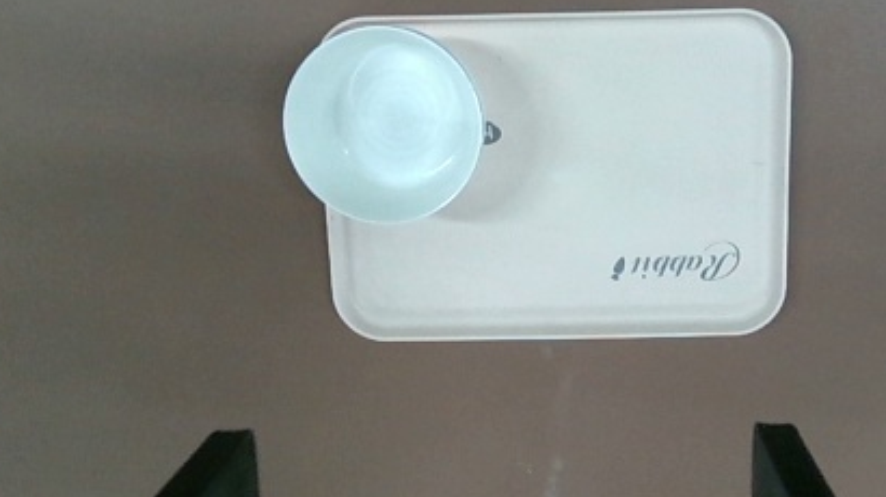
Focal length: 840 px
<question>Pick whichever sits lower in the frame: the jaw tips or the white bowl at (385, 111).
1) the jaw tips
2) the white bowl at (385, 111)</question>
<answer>1</answer>
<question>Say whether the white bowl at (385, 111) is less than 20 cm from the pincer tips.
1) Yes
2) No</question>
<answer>2</answer>
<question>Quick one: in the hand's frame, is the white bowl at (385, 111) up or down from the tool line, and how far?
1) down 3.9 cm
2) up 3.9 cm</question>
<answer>2</answer>
